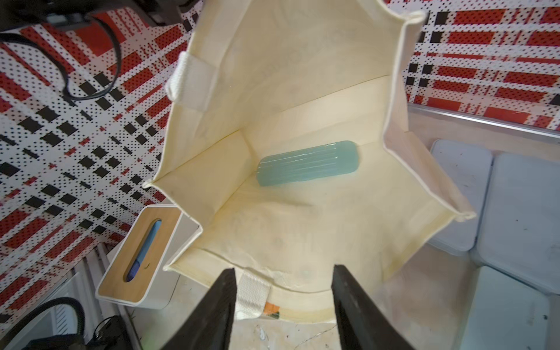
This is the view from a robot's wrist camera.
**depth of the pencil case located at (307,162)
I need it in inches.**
Approx. 13.3in.

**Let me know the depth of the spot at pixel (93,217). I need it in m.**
Approx. 0.502m.

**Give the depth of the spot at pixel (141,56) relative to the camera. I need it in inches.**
Approx. 17.8in.

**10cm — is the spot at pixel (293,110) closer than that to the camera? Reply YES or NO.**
NO.

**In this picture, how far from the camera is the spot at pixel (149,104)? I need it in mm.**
Approx. 497mm.

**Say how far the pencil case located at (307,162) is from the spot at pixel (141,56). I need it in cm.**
Approx. 45.0cm.

